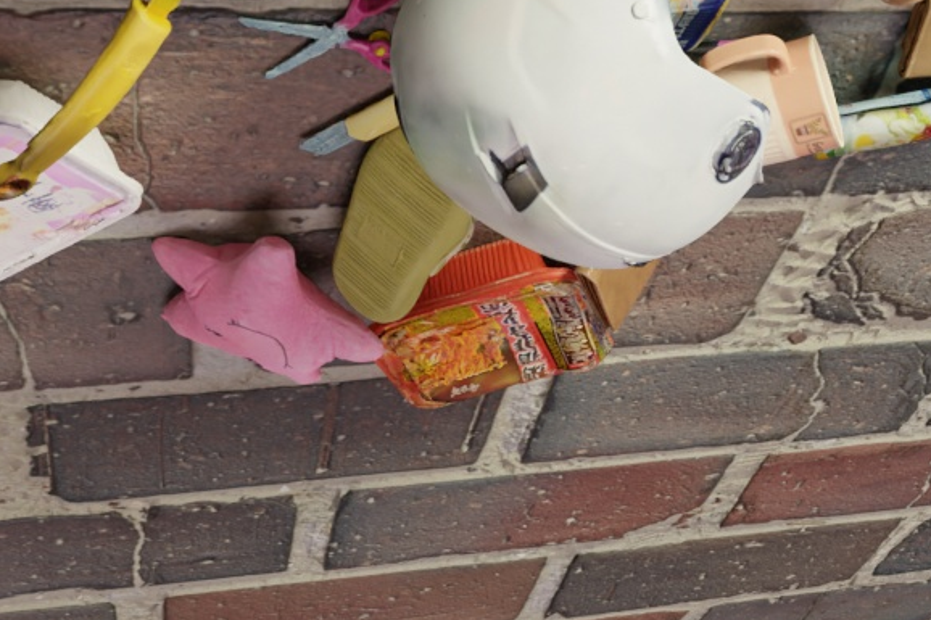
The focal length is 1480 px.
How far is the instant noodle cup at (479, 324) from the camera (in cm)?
123.4
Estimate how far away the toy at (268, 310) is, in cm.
115.4
